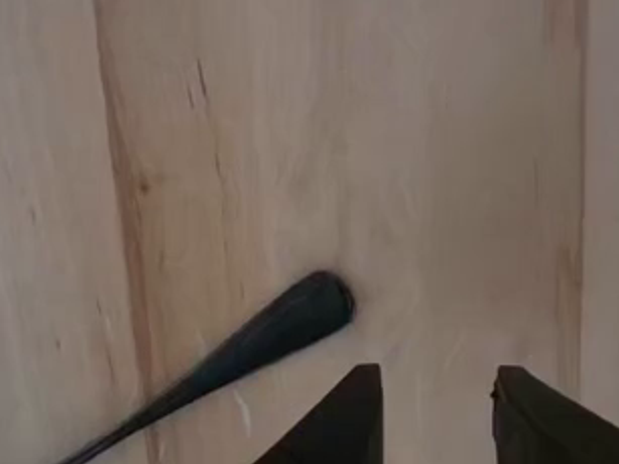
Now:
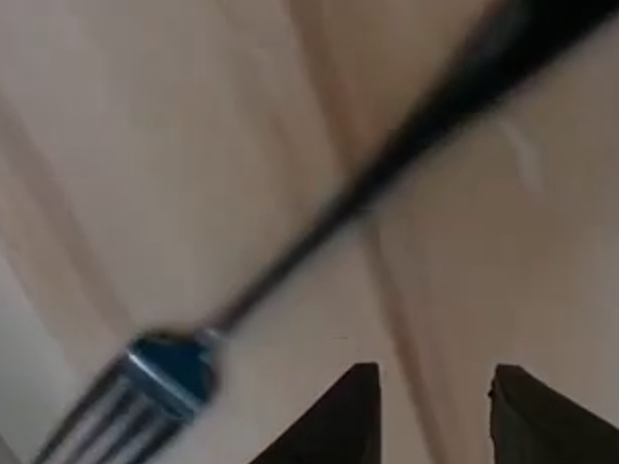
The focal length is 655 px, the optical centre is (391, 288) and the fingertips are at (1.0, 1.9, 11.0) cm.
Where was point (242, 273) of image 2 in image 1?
[67, 449]
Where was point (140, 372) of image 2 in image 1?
out of view
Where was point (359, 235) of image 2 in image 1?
[145, 437]
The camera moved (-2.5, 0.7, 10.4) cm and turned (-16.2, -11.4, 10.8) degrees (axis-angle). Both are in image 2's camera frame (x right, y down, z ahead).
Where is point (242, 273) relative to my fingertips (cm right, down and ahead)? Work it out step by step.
Same point in image 1: (67, 449)
Lens distortion: small, but the point shifts too little to triangulate reliably
Estimated depth ≈ 14.5 cm
Right of the camera = (x - centre x) * depth / focal length = (242 - 391) * 14.5 / 655 = -3.3 cm
Down from the camera = (y - centre y) * depth / focal length = (273 - 288) * 14.5 / 655 = -0.3 cm
Offset = (right, down, depth) - fingertips = (-3.3, -0.3, 14.5) - (1.0, 1.9, 11.0) = (-4.3, -2.2, 3.5) cm
Is that point where the fingertips would close? no
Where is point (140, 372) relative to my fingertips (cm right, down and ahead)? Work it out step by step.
Same point in image 1: out of view, so can't triangulate
Estimated depth ≈ 16.7 cm
Right of the camera = (x - centre x) * depth / focal length = (140 - 391) * 16.7 / 655 = -6.4 cm
Down from the camera = (y - centre y) * depth / focal length = (372 - 288) * 16.7 / 655 = 2.1 cm
Offset = (right, down, depth) - fingertips = (-6.4, 2.1, 16.7) - (1.0, 1.9, 11.0) = (-7.4, 0.2, 5.7) cm
Is that point where the fingertips would close? no
